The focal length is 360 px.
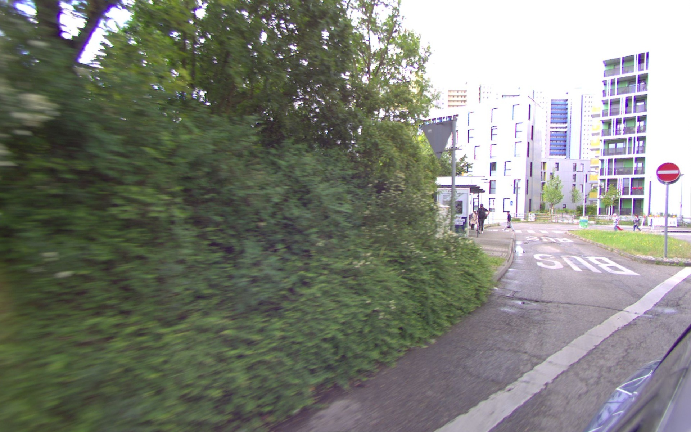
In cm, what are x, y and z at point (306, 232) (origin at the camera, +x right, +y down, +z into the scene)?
(-37, 21, 388)

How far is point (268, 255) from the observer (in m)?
4.20

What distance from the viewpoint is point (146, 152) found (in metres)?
3.12

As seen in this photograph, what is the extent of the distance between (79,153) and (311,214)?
6.97ft

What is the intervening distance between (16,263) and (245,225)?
6.48 feet

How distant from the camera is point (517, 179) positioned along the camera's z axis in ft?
182

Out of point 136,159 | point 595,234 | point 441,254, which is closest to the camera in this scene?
point 136,159

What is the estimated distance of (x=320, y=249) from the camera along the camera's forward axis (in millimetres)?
4153

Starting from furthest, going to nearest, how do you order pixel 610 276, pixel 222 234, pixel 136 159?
pixel 610 276 > pixel 222 234 > pixel 136 159

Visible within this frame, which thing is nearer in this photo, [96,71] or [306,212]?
[96,71]

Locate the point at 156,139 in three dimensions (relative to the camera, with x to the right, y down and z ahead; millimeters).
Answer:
(-1611, -610, 3127)

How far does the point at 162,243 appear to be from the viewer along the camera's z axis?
9.56 feet

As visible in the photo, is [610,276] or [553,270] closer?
[610,276]

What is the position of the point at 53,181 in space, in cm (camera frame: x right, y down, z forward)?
(-206, -21, 256)

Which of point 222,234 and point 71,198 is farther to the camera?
point 222,234

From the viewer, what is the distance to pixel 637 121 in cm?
5155

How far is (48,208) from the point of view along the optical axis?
232 centimetres

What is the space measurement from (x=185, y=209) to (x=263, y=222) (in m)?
0.95

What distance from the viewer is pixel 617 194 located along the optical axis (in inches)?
2027

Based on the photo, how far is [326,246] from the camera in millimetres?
4122

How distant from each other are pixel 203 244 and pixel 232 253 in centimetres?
27

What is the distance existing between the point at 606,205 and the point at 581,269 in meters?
56.1

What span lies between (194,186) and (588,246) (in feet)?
56.2
